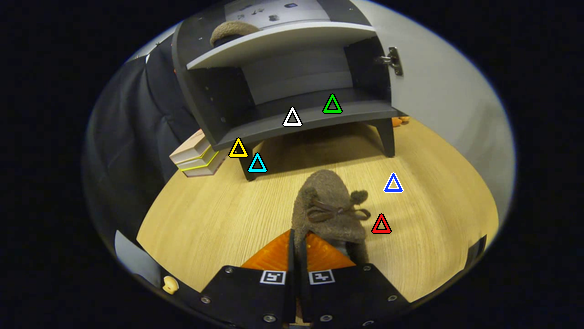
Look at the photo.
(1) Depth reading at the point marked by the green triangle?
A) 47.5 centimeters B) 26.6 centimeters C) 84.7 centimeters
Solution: B
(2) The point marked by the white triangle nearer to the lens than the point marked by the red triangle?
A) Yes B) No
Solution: B
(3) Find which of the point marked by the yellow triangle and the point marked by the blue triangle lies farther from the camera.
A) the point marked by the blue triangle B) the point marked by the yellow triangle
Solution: B
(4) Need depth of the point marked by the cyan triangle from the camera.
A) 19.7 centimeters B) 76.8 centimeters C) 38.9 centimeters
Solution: C
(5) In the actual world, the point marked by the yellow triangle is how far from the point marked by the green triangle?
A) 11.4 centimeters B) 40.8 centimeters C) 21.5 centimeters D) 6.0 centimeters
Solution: C
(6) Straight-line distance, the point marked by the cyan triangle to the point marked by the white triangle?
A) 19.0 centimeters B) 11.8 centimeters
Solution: A
